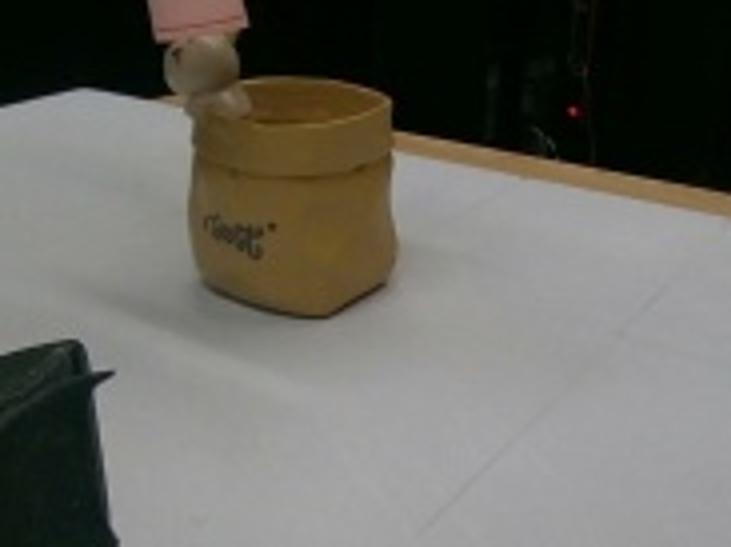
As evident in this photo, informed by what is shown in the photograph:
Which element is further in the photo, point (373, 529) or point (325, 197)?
point (325, 197)

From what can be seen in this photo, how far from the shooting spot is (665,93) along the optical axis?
5.720 ft

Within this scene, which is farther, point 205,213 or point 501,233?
point 501,233

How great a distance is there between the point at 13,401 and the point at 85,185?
1.455 feet

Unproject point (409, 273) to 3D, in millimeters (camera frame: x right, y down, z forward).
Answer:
(20, 0, 378)

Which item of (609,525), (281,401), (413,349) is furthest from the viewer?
(413,349)

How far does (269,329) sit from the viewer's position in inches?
13.21

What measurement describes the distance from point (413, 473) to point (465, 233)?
0.631ft

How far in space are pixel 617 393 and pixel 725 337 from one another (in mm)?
63

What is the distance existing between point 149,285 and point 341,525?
180 millimetres

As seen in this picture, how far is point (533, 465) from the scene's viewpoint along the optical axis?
250mm

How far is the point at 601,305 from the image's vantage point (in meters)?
0.34

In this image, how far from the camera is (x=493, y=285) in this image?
0.37 m

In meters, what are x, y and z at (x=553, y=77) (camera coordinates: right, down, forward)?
(0.444, -0.456, 2.041)

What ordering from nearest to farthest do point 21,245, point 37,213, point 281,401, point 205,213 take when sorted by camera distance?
point 281,401
point 205,213
point 21,245
point 37,213

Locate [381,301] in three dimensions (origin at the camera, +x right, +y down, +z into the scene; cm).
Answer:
(0.8, 1.2, 35.4)

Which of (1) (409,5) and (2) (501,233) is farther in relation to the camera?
(1) (409,5)

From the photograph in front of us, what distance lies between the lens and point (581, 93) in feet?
6.63

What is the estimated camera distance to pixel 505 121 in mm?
1972

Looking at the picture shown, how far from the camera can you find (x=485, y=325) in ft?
1.09

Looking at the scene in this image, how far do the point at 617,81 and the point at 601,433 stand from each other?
178.2 cm

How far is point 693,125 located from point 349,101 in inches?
58.01

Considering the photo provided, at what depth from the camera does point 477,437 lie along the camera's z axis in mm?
265
